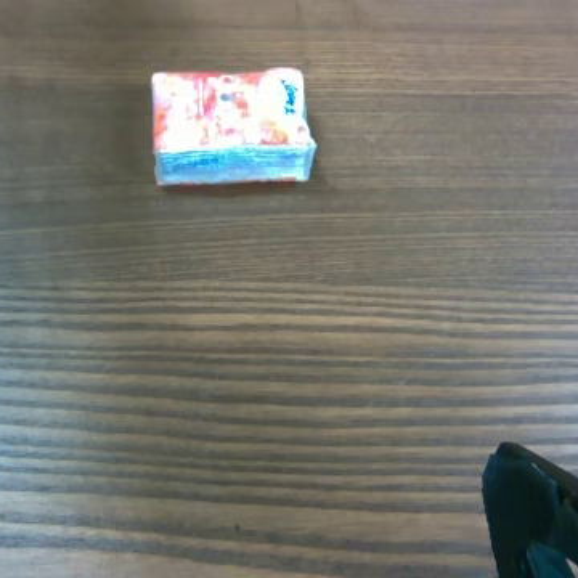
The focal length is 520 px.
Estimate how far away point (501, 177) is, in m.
0.268
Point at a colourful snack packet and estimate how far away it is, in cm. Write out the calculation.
Pixel: (230, 118)
Opposite edges: (155, 129), (308, 123)
Size in pixels = √((308 − 155)² + (129 − 123)²) = 153 px
Actual size ≈ 6.9 cm
Distance from the camera = focal length × actual size / size in pixels = 520 × 6.9 / 153 = 23.5 cm
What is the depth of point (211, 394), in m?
0.213
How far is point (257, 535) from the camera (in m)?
0.191
